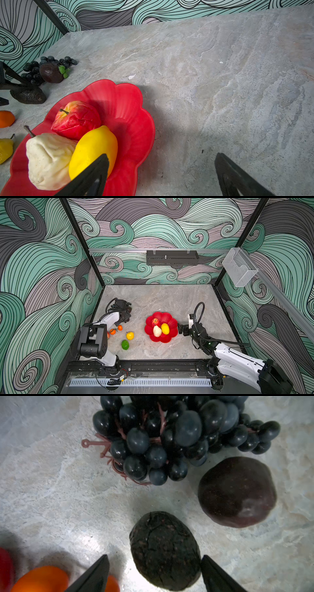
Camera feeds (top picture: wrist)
Please say if the red scalloped fruit bowl seen at 122,101 is on the left or right of the tool.
left
How far in front of the tool tip does the red scalloped fruit bowl seen at 122,101 sit along the gripper's pointing direction, ignoring sideways offset? Answer in cm. Roughly is fine. Leave out the unit.
15
